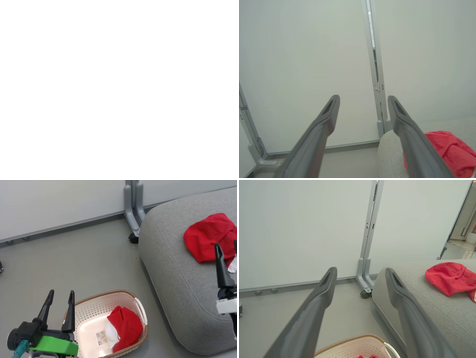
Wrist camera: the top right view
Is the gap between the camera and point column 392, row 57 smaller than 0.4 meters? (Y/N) N
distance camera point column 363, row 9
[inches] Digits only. 29.3
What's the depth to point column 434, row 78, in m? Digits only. 0.801
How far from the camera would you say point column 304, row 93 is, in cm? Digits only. 86.2
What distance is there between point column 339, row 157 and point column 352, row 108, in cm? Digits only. 39.0
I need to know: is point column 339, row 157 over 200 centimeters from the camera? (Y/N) N
